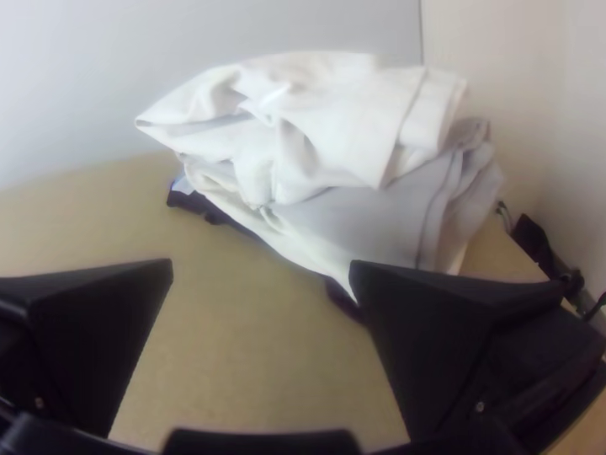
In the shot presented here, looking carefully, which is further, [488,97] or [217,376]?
[488,97]

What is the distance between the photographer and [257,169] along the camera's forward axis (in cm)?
19.2

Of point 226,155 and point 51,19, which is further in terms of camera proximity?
point 51,19

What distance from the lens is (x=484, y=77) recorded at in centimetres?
71.2

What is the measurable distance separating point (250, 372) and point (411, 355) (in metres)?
0.130

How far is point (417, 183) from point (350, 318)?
10.7 cm

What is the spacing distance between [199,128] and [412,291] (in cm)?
21.3

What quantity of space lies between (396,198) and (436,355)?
0.100 metres

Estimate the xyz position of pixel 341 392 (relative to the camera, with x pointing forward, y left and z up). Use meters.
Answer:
(0.157, -0.026, -0.102)

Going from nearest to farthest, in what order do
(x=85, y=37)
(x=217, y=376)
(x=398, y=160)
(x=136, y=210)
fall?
(x=398, y=160), (x=217, y=376), (x=136, y=210), (x=85, y=37)

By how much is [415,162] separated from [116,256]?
0.283 metres

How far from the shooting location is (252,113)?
0.637 ft

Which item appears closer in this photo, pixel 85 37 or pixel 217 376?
pixel 217 376

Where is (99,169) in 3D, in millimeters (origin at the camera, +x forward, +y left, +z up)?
(442, 383, 101)

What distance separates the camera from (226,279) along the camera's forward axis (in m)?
0.235

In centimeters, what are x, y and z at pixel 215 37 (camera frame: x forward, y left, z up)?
(51.0, 18.2, 41.2)

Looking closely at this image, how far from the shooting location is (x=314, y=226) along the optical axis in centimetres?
18.8

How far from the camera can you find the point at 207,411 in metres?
0.145

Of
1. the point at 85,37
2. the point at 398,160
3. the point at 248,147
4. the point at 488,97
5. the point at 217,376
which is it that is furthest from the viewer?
the point at 488,97

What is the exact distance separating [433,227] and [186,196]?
0.266 m

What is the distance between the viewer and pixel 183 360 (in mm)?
173

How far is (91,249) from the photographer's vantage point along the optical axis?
262 mm

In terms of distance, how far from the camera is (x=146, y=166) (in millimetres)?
434
